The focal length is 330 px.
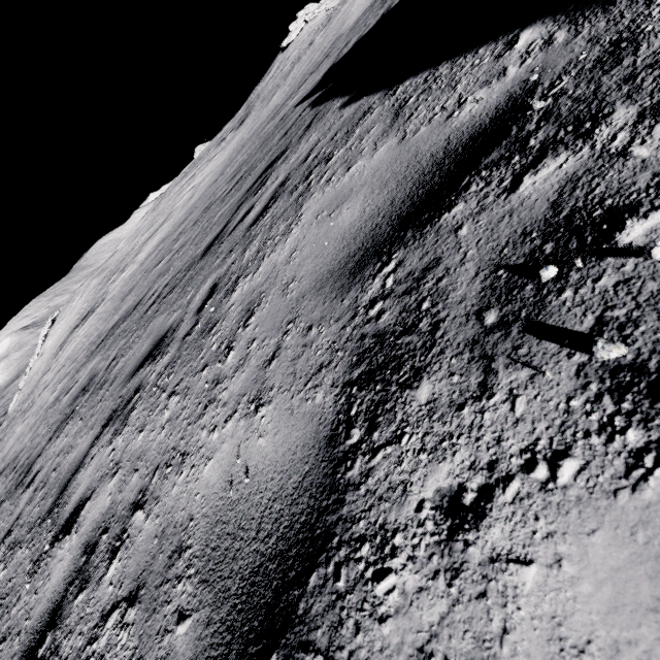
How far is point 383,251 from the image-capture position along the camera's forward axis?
1551 mm

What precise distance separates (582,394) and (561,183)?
2.29 feet

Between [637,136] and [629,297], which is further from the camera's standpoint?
[637,136]

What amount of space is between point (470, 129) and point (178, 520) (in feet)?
7.67

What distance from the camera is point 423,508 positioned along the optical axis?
31.8 inches

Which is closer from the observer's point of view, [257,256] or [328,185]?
[328,185]

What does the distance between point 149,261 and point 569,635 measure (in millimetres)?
16178

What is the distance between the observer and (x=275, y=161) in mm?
6098

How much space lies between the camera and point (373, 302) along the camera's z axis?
1.39 m

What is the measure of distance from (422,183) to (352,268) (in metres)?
0.54

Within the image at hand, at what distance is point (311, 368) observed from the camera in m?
1.47

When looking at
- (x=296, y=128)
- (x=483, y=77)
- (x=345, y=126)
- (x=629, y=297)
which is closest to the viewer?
(x=629, y=297)

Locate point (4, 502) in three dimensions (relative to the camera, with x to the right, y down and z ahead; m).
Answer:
(-6.44, 3.42, 6.54)

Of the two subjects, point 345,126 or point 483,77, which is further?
point 345,126

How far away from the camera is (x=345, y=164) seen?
2.65 m

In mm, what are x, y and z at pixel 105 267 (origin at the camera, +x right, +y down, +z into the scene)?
(-17884, -4975, 26312)

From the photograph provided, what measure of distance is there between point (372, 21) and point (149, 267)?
10.7 metres

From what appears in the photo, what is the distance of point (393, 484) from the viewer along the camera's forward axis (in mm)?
899

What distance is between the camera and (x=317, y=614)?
0.86 metres

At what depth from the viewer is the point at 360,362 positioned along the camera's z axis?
1.26 m

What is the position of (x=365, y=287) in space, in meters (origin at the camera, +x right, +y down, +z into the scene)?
(0.16, -0.19, 1.50)

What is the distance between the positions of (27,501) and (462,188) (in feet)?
23.3

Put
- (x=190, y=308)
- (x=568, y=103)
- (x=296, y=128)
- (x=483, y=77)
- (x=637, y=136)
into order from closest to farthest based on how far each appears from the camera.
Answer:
(x=637, y=136), (x=568, y=103), (x=483, y=77), (x=190, y=308), (x=296, y=128)
